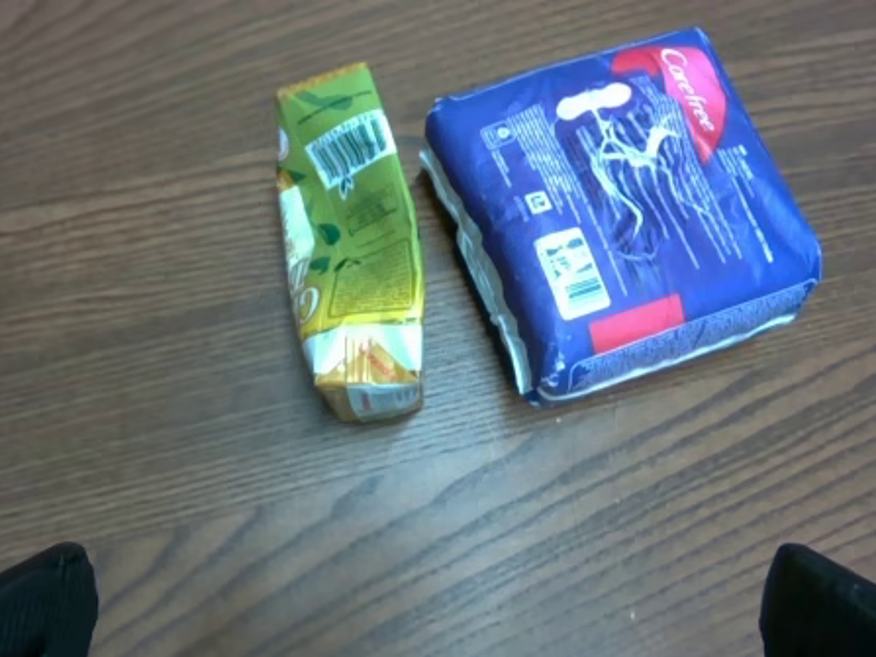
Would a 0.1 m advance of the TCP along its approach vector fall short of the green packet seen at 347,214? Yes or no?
Yes

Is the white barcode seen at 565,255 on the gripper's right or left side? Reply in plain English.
Relative to my fingers, the white barcode seen at 565,255 is on my right.

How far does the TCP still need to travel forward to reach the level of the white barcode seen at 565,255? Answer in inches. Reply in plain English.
The gripper's remaining advance to be level with the white barcode seen at 565,255 is 6.2 in.

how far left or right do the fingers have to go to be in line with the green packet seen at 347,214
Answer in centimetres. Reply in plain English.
To be in line with the green packet seen at 347,214, the fingertips should slide 2.6 cm left.

